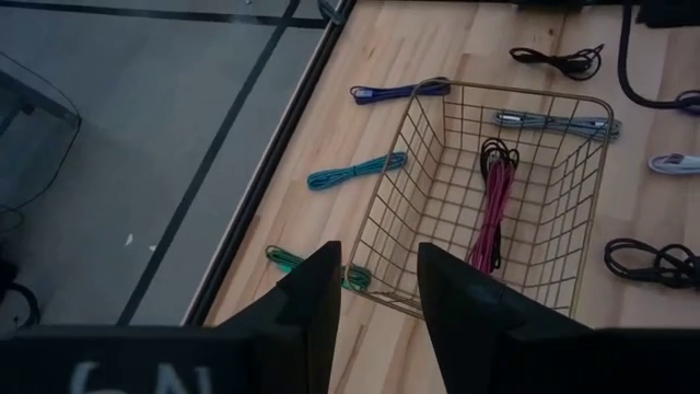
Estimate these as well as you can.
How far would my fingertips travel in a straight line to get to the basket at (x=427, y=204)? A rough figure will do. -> 425 mm
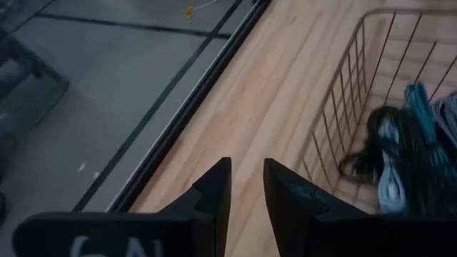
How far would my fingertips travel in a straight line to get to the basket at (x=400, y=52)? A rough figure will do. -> 425 mm
